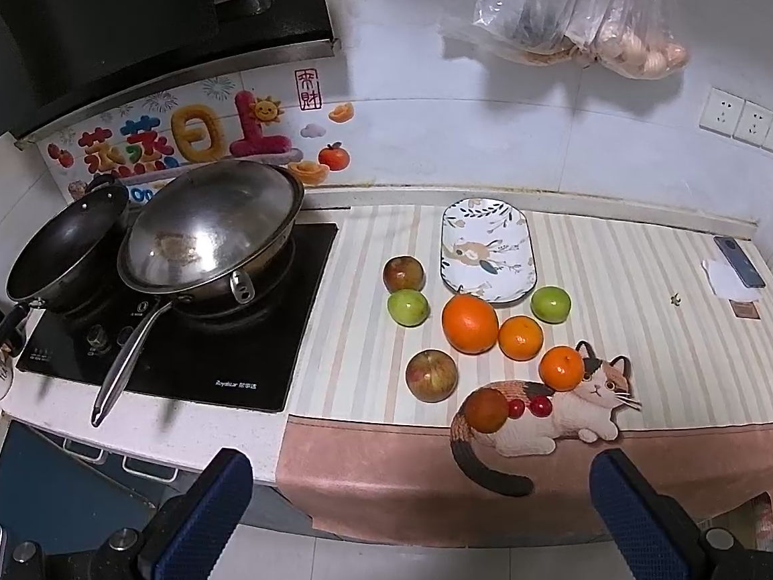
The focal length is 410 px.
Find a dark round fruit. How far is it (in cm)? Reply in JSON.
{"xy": [485, 410], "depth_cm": 50.0}
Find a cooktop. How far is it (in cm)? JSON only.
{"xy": [202, 338], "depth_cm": 61.3}
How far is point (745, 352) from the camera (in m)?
0.58
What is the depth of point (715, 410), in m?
0.52
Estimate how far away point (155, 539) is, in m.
0.07
